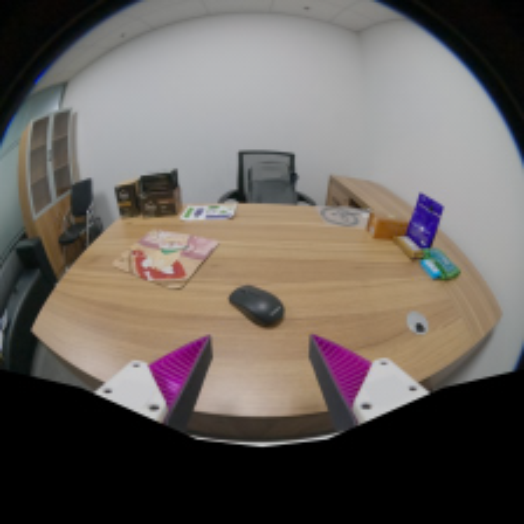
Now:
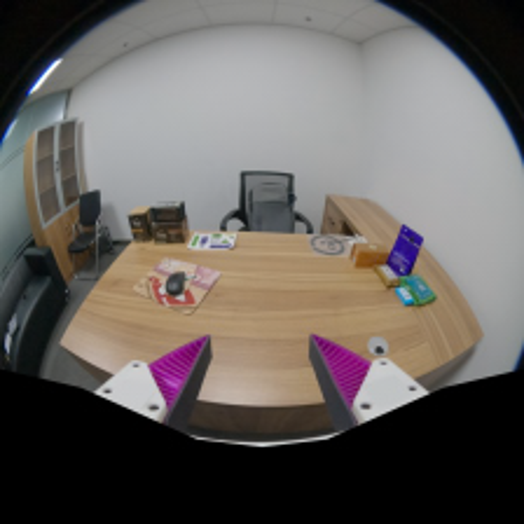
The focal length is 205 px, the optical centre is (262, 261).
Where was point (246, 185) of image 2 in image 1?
[245, 165]
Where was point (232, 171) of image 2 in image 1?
[230, 154]
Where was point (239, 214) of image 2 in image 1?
[237, 194]
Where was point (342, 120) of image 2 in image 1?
[343, 102]
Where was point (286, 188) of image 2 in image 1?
[288, 167]
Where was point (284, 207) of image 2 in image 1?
[286, 186]
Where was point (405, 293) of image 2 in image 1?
[432, 265]
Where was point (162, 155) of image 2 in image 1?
[156, 139]
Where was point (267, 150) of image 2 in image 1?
[266, 132]
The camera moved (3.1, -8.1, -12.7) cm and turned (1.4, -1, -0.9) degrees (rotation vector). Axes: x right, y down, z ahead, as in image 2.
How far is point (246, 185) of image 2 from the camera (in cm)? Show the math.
Same point in image 1: (245, 165)
Lens distortion: too large to triangulate
Depth by eye ~ 152.7 cm
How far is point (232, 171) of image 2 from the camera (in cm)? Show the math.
Same point in image 1: (230, 154)
Lens distortion: too large to triangulate
Depth by eye ~ 182.2 cm
